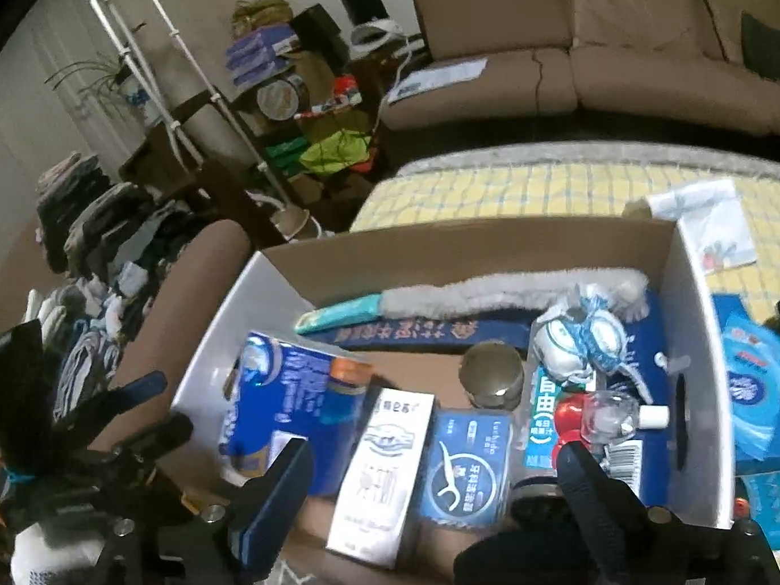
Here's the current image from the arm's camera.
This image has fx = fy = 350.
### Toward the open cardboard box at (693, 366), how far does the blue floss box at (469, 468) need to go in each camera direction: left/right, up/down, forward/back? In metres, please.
0.128 m right; 0.070 m up; 0.061 m back

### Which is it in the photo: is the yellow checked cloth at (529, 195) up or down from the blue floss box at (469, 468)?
Up

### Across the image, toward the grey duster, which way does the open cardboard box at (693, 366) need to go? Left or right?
Left

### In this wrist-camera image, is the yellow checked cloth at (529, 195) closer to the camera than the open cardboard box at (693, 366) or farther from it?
Farther

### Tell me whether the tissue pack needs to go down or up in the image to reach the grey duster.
Up

